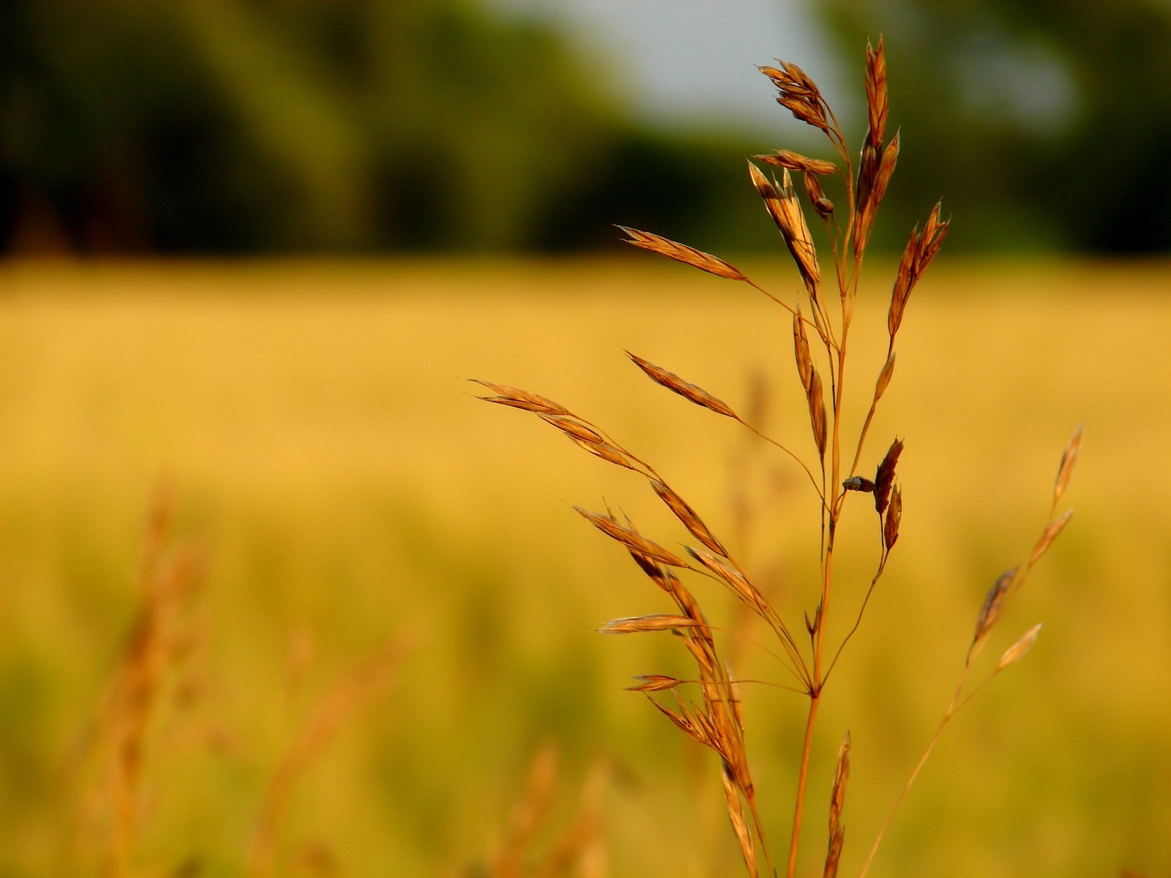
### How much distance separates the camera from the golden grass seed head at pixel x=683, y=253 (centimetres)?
26.3 cm

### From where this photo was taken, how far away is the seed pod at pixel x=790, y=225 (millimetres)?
266 mm

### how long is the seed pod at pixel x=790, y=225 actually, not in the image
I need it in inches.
0.9 in

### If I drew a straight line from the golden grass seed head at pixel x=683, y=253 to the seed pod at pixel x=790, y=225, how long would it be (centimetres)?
1.7 cm

